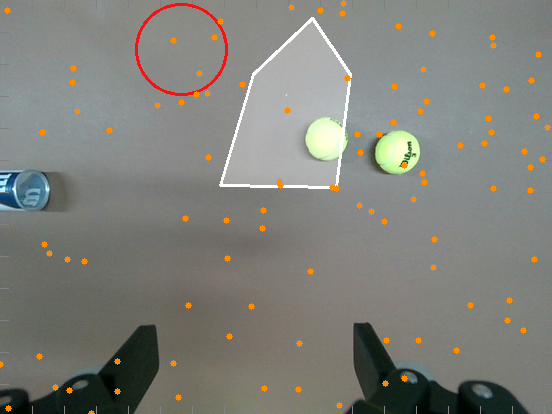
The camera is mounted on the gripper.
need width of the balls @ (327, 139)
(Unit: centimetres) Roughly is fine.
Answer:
approx. 6 cm
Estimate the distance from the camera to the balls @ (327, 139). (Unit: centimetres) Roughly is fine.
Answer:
approx. 51 cm
